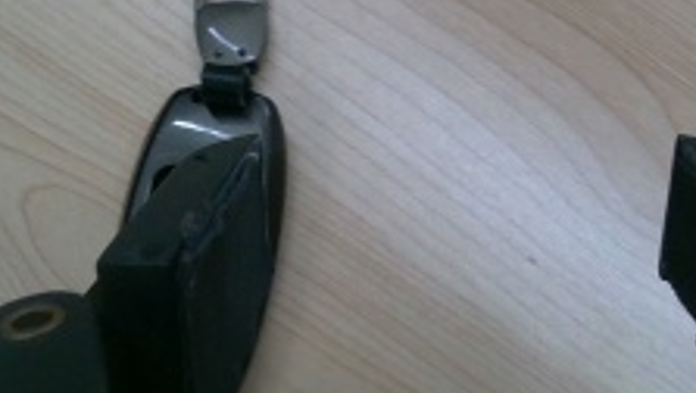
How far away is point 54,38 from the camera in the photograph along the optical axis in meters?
0.209

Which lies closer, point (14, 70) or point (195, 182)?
point (195, 182)

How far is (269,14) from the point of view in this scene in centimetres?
20.6

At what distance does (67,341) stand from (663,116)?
174mm

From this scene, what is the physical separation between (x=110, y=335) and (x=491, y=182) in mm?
136

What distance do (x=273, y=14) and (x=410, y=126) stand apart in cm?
5.5

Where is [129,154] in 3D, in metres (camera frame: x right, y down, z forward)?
(-0.062, -0.013, 0.200)

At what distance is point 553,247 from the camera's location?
0.185 meters

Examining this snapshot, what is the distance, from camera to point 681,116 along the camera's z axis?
189mm

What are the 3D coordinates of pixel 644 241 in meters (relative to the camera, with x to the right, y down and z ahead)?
(0.082, 0.013, 0.183)

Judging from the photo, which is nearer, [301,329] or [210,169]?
[210,169]

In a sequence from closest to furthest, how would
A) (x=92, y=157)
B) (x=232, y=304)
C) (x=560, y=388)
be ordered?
(x=232, y=304)
(x=560, y=388)
(x=92, y=157)

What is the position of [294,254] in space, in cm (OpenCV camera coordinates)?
(-1.4, 1.5, 19.1)

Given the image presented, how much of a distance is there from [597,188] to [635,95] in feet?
0.102

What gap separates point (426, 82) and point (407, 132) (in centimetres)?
1.6

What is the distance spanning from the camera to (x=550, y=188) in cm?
18.8

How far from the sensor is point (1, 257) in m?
0.197

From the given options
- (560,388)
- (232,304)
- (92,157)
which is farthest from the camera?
(92,157)

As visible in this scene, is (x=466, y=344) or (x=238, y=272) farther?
(x=466, y=344)

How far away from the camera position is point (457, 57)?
198 mm

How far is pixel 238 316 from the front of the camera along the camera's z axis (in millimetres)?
86

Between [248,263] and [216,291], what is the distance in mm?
10

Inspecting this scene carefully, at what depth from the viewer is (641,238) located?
7.23 inches
